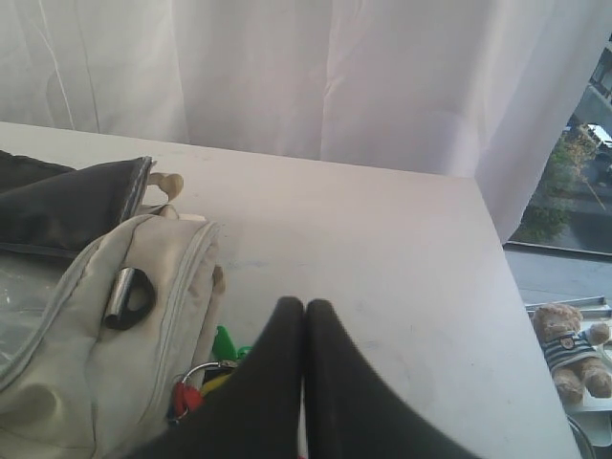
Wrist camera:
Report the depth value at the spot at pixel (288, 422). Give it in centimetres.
6.8 centimetres
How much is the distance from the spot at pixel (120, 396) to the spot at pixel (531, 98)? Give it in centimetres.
68.9 centimetres
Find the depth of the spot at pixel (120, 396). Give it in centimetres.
29.1 centimetres
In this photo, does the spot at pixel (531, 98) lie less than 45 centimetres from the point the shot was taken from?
nope
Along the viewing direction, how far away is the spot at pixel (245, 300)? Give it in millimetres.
535 millimetres
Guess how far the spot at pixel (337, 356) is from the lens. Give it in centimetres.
8.8 centimetres
